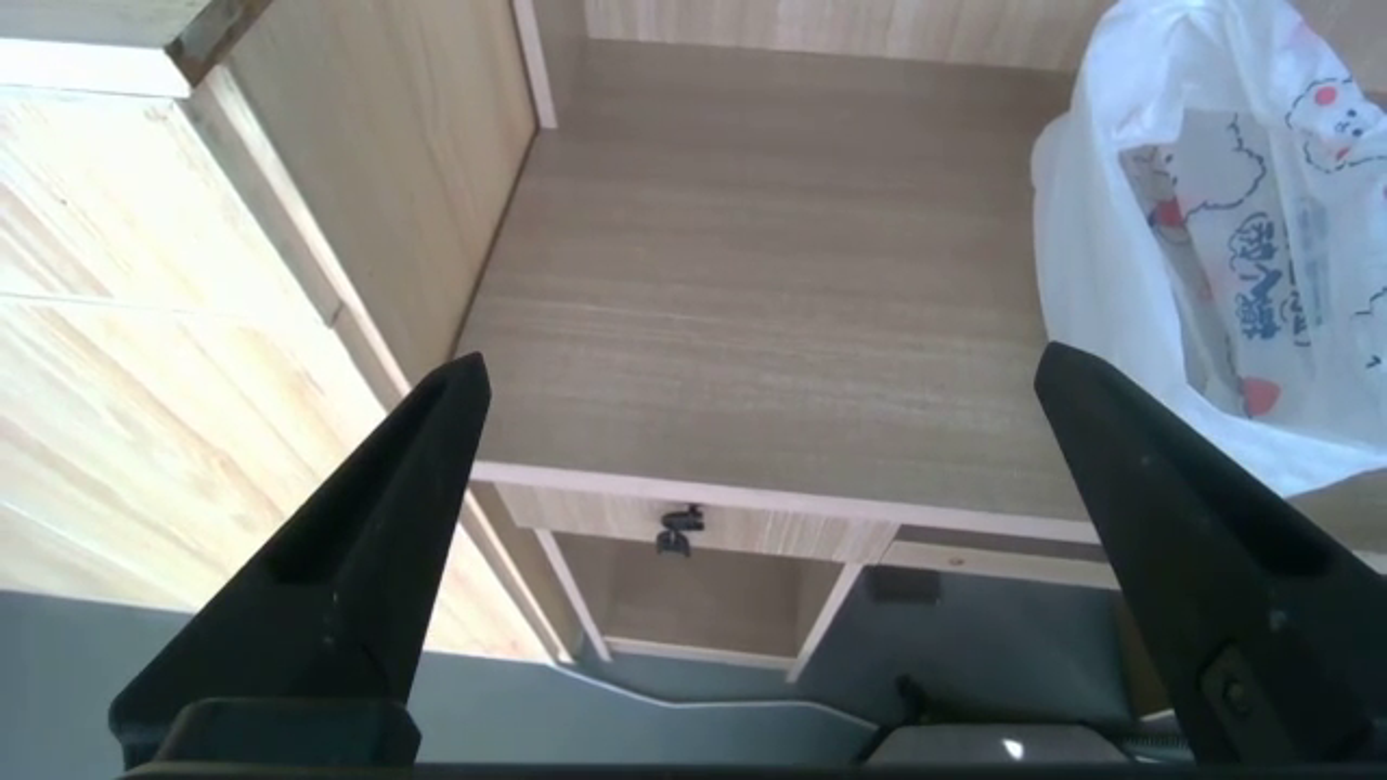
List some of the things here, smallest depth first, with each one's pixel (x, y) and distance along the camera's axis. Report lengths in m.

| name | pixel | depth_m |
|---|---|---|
| wooden cabinet | [235, 232] | 0.309 |
| wooden cabinet | [755, 319] | 0.504 |
| white plastic bag | [1210, 215] | 0.518 |
| wooden drawer | [913, 547] | 0.522 |
| wooden drawer | [811, 536] | 0.526 |

